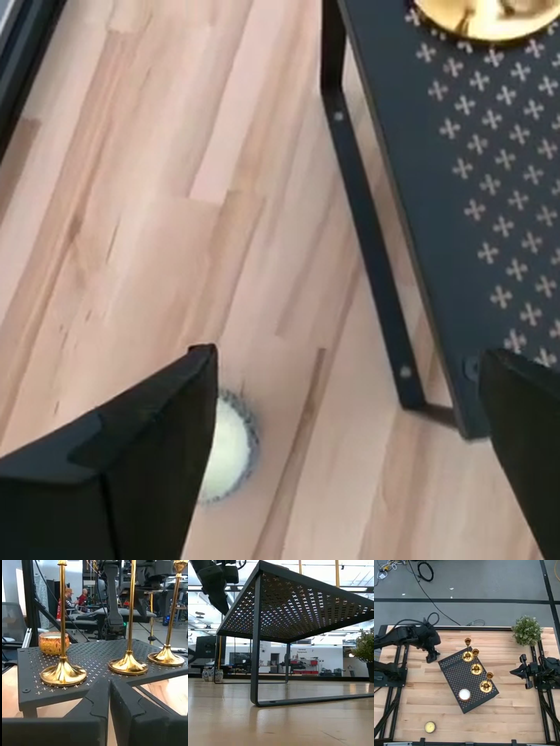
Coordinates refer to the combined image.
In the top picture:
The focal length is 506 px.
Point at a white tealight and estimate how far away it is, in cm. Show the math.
Pixel: (226, 444)
Opposite edges: (224, 497), (241, 400)
Span in the image = √((241 - 224)² + (497 - 400)²) = 98 px
Physical span ≈ 5.0 cm
Distance = focal length · physical span / span in the image = 506 · 5.0 / 98 = 25.8 cm
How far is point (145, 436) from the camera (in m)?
0.069
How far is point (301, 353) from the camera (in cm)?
30.8
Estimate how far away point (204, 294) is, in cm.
31.5
